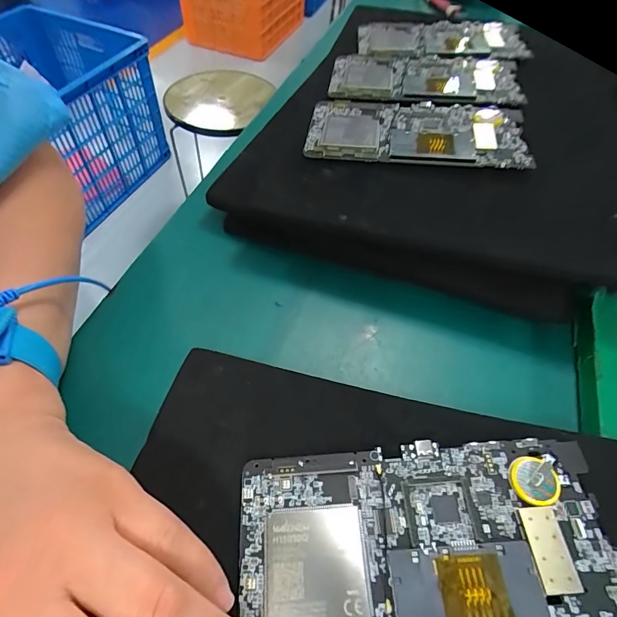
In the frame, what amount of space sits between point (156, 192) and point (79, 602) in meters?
1.572

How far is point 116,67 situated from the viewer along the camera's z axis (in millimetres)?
1278

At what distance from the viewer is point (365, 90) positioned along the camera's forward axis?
0.301 m

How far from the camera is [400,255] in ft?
0.811

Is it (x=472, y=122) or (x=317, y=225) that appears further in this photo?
(x=472, y=122)

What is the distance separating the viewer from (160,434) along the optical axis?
19.2 centimetres

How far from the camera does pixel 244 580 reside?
6.26 inches

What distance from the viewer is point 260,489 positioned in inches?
7.01

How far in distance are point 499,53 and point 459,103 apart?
0.281 ft

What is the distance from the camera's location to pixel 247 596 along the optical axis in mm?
156

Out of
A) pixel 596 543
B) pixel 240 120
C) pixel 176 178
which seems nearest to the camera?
pixel 596 543

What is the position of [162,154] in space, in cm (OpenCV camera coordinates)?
(-53.2, -56.2, 140.2)

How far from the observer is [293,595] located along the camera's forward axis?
15.4cm

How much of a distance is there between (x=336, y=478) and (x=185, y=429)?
7.9 centimetres

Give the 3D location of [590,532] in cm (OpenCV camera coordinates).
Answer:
(11.9, 9.4, 16.2)

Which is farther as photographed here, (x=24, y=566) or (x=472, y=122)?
(x=472, y=122)

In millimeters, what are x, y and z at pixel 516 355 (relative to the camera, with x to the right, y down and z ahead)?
(134, 30, 248)

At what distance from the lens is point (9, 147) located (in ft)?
0.679

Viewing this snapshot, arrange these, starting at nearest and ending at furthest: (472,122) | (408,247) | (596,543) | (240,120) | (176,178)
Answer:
(596,543), (408,247), (472,122), (240,120), (176,178)

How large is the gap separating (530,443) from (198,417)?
16.4 centimetres

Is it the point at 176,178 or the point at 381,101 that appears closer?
the point at 381,101

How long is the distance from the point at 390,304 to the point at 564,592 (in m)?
0.166
